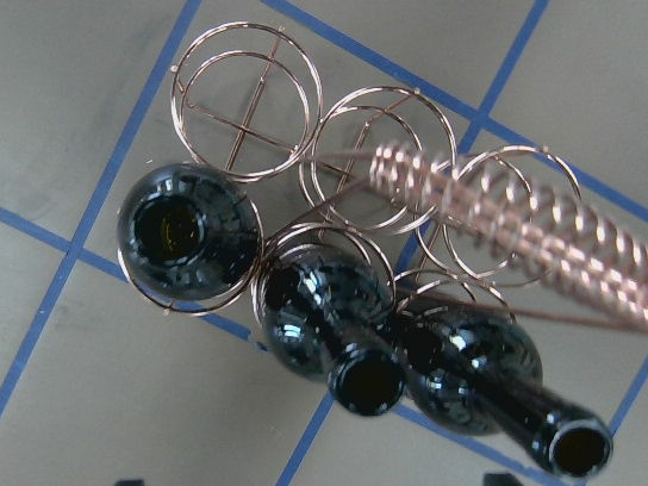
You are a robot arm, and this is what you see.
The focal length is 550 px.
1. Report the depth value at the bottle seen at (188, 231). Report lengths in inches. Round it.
The z-distance from the camera to the bottle seen at (188, 231) is 10 in.
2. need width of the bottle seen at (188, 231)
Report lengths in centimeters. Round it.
In reality, the bottle seen at (188, 231) is 7 cm wide.
